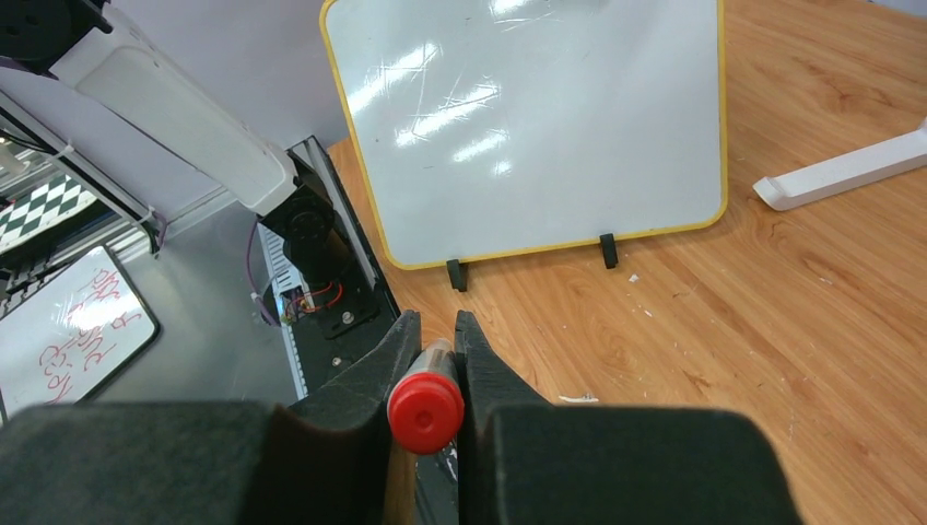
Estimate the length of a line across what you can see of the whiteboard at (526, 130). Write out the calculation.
Real size ≈ 35.3 cm
Endpoints: (352, 134), (723, 126)
Size in pixels = √((723 − 352)² + (134 − 126)²) = 371 px
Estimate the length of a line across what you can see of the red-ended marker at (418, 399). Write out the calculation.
Real size ≈ 1.1 cm
Endpoints: (388, 406), (459, 391)
Size in pixels = √((459 − 388)² + (406 − 391)²) = 73 px
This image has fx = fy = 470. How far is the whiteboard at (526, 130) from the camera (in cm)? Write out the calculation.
Depth = focal length × real size ÷ size in pixels = 470 × 35.3 ÷ 371 = 44.7 cm
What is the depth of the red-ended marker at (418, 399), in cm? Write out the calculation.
Depth = focal length × real size ÷ size in pixels = 470 × 1.1 ÷ 73 = 7.1 cm
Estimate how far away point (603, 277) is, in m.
0.48
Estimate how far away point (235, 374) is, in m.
0.55
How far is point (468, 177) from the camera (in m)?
0.48
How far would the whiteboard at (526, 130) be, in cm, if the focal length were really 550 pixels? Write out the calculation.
Depth = focal length × real size ÷ size in pixels = 550 × 35.3 ÷ 371 = 52.3 cm
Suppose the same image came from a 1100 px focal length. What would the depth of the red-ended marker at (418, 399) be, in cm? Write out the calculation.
Depth = focal length × real size ÷ size in pixels = 1100 × 1.1 ÷ 73 = 16.6 cm
